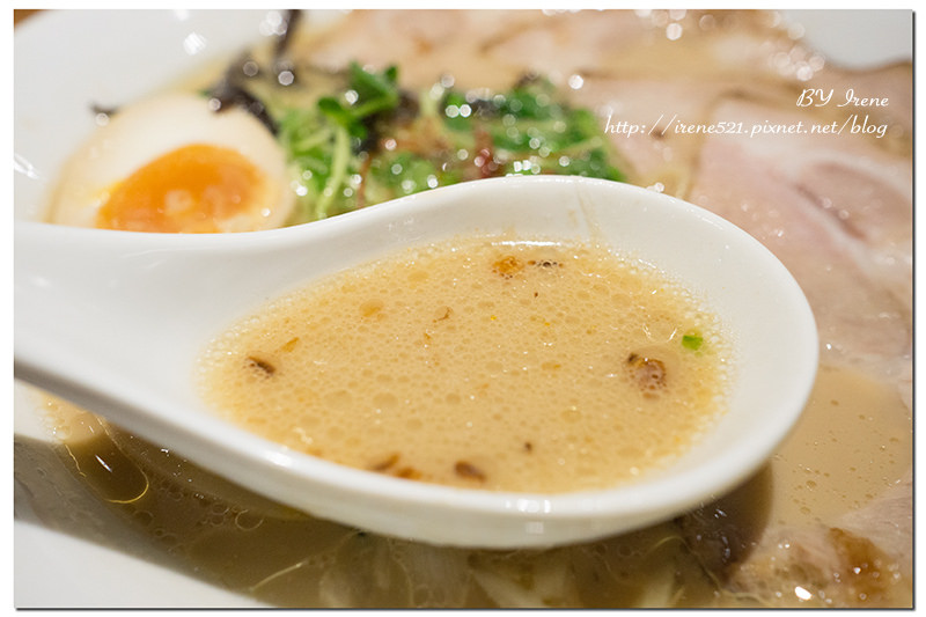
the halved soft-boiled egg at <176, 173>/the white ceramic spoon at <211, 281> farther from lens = the halved soft-boiled egg
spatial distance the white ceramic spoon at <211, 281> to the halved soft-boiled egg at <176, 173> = 4.9 cm
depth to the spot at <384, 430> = 12.4 cm
